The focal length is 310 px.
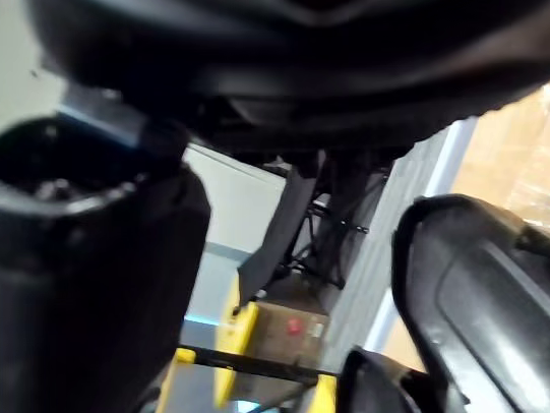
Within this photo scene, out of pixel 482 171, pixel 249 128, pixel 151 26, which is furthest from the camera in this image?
pixel 482 171

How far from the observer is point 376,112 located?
0.06 meters

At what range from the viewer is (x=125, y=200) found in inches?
2.14

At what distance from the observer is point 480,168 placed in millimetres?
297

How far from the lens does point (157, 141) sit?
0.06 m

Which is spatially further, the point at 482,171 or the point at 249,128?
the point at 482,171

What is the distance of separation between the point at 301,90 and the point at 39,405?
70 mm

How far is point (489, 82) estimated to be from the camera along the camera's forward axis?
0.05m

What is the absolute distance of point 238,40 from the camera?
0.05m

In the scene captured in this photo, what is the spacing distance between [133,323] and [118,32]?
54mm

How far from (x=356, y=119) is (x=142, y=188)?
4.4 cm

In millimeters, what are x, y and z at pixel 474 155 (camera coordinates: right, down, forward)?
(213, -54, 314)

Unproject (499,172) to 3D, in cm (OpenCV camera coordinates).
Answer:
(20.7, -3.1, 26.9)

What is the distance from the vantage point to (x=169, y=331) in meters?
0.08

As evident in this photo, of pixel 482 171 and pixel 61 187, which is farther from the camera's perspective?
pixel 482 171

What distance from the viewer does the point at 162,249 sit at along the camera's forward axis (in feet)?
0.21

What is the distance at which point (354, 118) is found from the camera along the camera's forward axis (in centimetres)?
6.2

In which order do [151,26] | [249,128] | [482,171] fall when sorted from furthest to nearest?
1. [482,171]
2. [249,128]
3. [151,26]

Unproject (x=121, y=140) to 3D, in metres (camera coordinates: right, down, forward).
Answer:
(-0.028, -0.012, 0.057)

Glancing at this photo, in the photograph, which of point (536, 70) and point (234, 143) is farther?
point (234, 143)

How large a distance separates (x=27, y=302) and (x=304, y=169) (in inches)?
3.19

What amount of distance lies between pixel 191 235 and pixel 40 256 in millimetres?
31

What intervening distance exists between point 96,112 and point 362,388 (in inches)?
13.26
